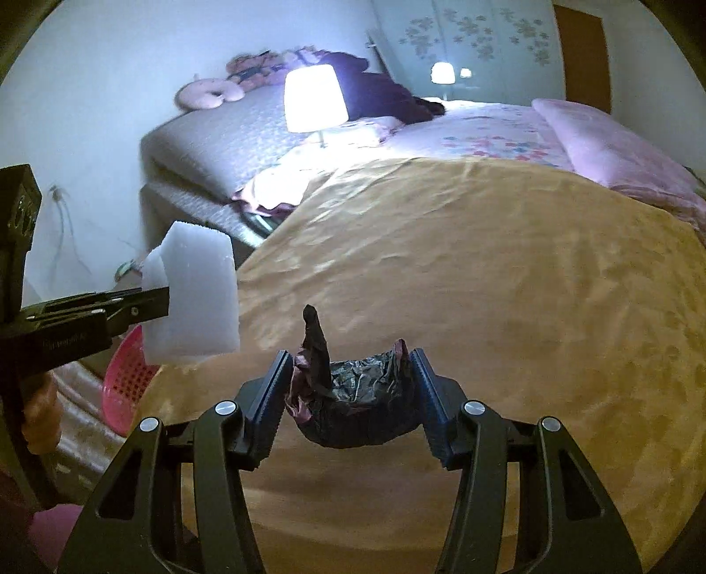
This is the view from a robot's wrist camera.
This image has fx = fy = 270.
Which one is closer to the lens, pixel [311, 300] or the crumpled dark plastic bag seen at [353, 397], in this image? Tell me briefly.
The crumpled dark plastic bag seen at [353, 397].

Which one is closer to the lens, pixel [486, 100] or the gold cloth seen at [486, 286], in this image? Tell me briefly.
The gold cloth seen at [486, 286].

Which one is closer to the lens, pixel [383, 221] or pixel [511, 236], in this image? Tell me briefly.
Pixel [511, 236].

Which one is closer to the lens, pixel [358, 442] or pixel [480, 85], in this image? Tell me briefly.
Pixel [358, 442].

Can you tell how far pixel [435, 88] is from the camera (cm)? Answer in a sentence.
It's 254.9 centimetres away.

